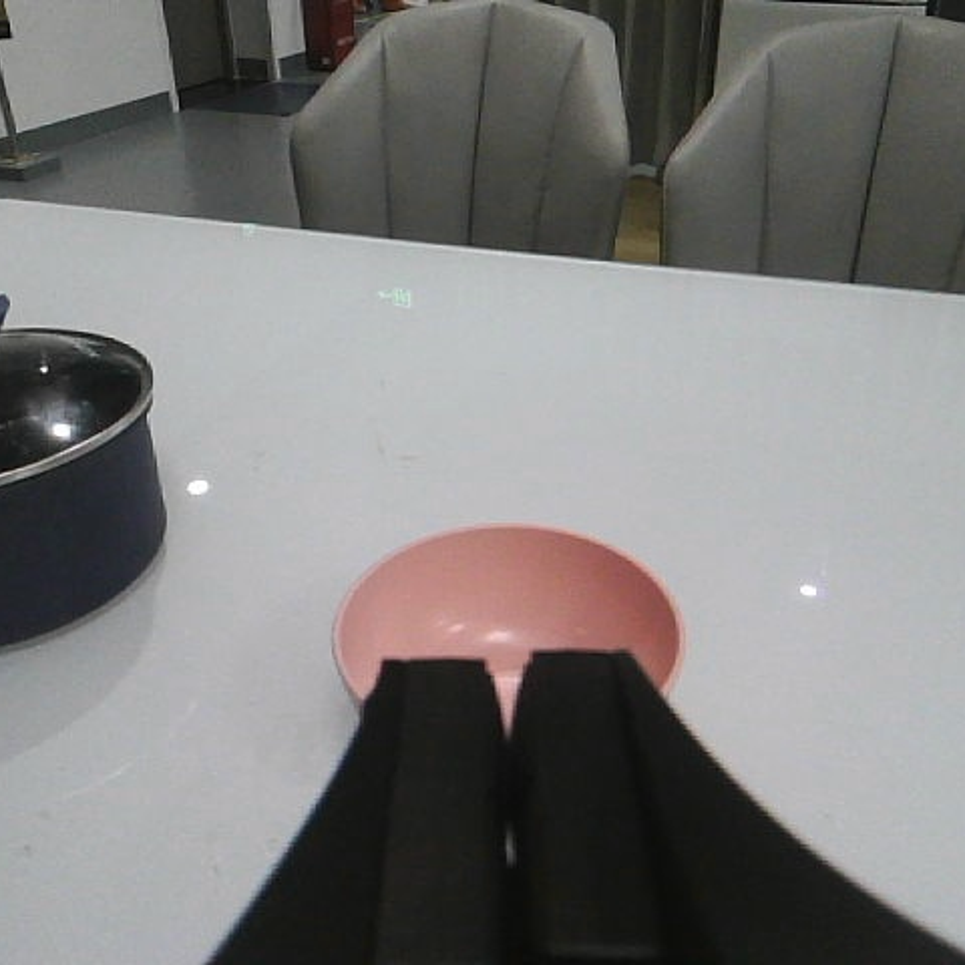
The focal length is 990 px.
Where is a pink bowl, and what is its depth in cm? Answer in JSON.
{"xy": [493, 594], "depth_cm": 43.6}
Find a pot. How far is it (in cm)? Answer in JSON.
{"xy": [5, 503], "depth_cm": 41.7}
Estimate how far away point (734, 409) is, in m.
0.661
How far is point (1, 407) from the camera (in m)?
0.457
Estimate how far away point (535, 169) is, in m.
1.365
